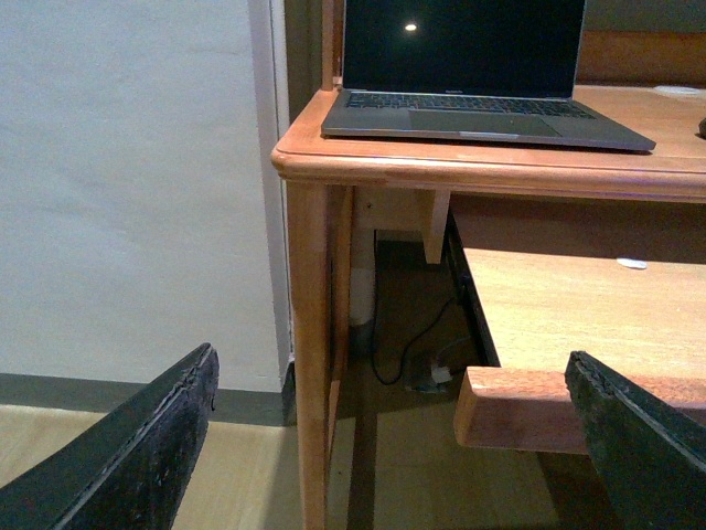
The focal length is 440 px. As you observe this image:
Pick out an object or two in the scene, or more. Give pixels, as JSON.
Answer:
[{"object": "laptop", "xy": [463, 66]}]

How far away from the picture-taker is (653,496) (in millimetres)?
76

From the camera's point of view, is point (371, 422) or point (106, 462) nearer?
point (106, 462)

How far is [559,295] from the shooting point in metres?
0.34

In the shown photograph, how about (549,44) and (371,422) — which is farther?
(371,422)

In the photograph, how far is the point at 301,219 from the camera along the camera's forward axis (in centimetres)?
40.4

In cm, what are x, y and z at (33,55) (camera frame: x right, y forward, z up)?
(-44.1, 60.4, 29.8)

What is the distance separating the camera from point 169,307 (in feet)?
2.71

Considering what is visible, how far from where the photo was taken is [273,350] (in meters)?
0.88

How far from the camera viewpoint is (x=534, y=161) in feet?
1.20

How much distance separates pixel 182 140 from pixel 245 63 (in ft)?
0.50

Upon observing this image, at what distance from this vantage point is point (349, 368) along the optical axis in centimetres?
116.4

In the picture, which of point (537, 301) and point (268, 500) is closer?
point (537, 301)

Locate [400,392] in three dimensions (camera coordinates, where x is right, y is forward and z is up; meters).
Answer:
(0.122, 1.104, -0.304)

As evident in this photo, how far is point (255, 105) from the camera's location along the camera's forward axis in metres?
0.63

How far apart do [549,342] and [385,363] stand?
91.9 centimetres

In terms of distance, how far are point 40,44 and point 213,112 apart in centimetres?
24.1

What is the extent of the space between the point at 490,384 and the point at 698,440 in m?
0.17
